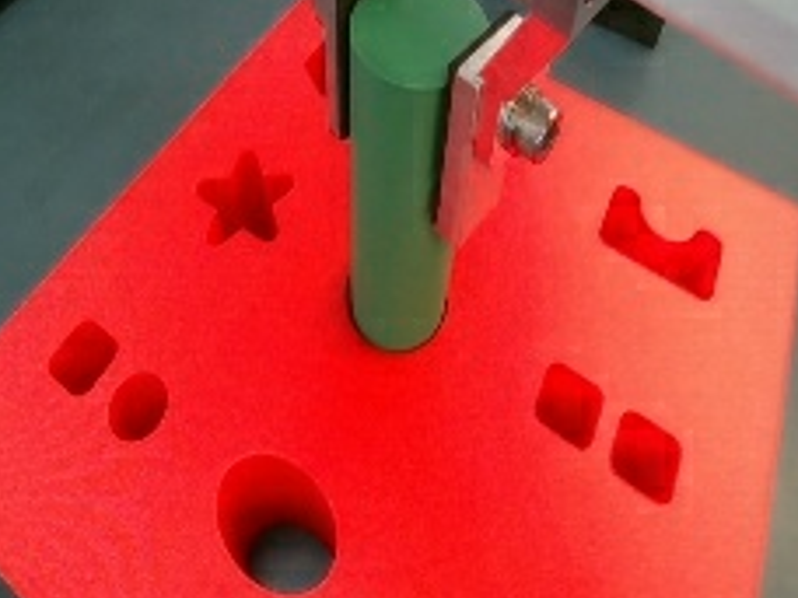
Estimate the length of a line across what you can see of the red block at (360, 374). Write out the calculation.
True span ≈ 25.1 cm
Opposite edges: (5, 328), (779, 429)
Span in pixels = sqrt((779 - 5)^2 + (429 - 328)^2) = 781 px
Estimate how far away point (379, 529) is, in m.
0.154
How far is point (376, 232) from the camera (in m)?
0.148
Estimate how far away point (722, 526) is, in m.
0.156
